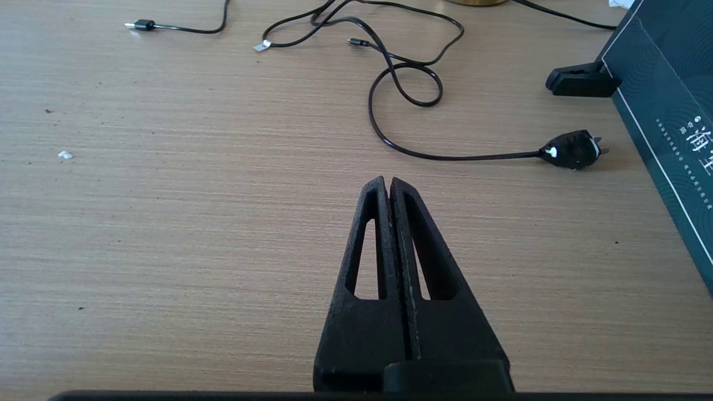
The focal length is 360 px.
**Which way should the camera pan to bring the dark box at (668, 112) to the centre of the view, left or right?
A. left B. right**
B

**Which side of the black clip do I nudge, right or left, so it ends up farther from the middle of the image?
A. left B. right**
A

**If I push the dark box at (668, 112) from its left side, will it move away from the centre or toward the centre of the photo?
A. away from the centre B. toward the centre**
A

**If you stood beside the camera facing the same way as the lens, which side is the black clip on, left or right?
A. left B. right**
B

